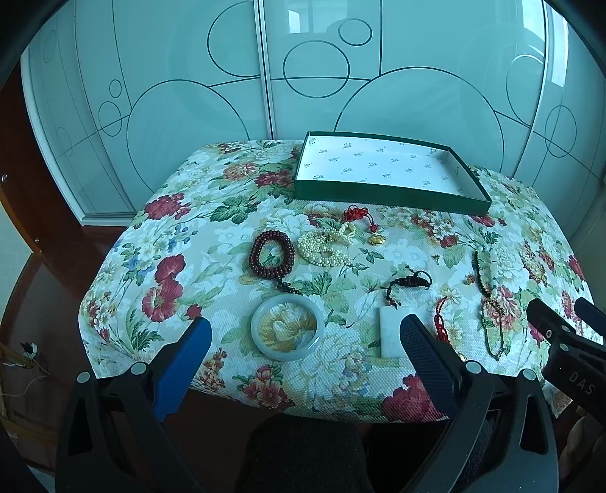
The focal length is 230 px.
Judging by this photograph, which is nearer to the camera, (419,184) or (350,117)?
(419,184)

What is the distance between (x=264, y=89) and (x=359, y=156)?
11.25 inches

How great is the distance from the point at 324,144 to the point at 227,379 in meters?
0.465

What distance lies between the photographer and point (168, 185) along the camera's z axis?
40.7 centimetres

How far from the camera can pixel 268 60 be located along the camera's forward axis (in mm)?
389

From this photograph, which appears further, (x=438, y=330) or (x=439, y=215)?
(x=439, y=215)

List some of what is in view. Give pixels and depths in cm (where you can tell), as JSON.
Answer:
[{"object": "gold charm", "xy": [376, 238], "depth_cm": 28.3}, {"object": "dark cord", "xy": [413, 280]}, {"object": "pearl strand", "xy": [325, 248]}, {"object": "empty green box", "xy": [390, 197], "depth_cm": 31.8}, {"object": "jade bangle", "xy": [287, 325]}, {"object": "dark red bead bracelet", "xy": [272, 254]}]

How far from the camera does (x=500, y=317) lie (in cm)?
19.9

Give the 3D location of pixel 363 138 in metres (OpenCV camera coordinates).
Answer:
(0.124, -0.248, 0.445)

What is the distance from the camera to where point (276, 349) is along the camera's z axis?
0.203 metres

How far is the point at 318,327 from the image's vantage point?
0.212 meters

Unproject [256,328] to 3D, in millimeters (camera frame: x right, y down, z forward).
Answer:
(-46, 70, 209)

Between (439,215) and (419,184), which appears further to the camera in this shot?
(419,184)

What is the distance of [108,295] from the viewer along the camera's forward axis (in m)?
0.241

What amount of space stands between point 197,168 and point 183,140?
0.243 metres

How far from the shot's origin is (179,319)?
223mm

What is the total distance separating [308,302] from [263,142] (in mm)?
434

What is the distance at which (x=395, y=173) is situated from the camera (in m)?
0.390
